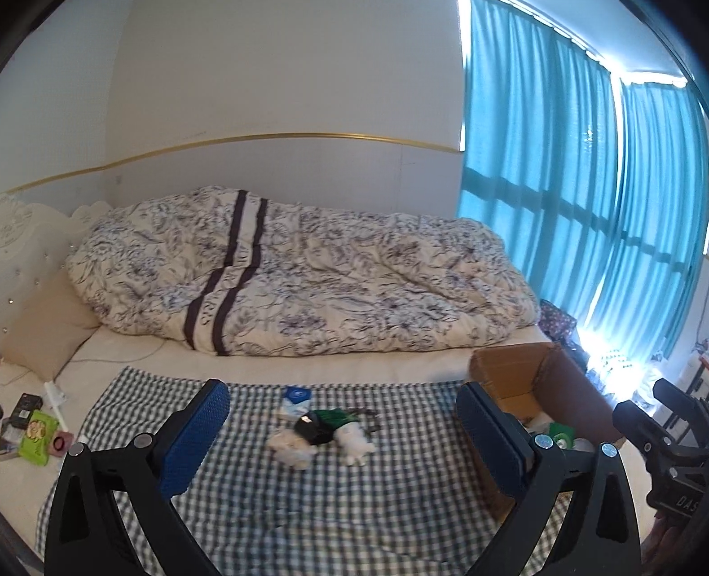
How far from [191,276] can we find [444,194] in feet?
4.007

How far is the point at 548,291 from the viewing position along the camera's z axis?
1792mm

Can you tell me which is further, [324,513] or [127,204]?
[127,204]

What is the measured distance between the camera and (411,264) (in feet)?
2.840

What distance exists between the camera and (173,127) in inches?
41.40

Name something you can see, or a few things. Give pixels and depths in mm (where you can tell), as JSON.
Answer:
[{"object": "pillow", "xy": [43, 328]}, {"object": "crumpled floral quilt", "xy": [286, 274], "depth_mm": 883}, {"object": "blue-white packet", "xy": [297, 396], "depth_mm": 502}, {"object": "checked cloth", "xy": [263, 503], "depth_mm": 302}, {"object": "green pack", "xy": [37, 438]}]

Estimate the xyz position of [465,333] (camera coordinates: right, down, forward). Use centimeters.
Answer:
(28.8, 11.3, 66.7)

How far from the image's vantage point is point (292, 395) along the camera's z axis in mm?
501

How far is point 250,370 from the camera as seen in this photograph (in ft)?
1.946

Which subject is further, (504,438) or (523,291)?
(523,291)

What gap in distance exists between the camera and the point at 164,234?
2.573 ft

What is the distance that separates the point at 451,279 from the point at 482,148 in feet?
3.252

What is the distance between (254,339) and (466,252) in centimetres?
70.9

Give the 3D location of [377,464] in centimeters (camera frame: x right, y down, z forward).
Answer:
(4.2, 29.1, 39.2)

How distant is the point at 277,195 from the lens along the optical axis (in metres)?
1.259

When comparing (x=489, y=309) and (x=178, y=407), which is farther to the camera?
(x=489, y=309)

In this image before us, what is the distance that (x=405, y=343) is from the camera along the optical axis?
0.662 metres

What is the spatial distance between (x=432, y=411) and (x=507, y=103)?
1.653 m
